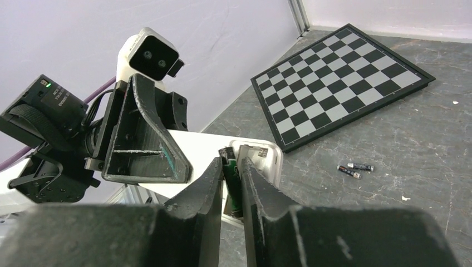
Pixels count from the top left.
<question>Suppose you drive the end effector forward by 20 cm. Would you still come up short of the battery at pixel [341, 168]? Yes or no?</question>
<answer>no</answer>
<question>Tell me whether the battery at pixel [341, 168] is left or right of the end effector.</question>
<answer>Pretty sure it's right.</answer>
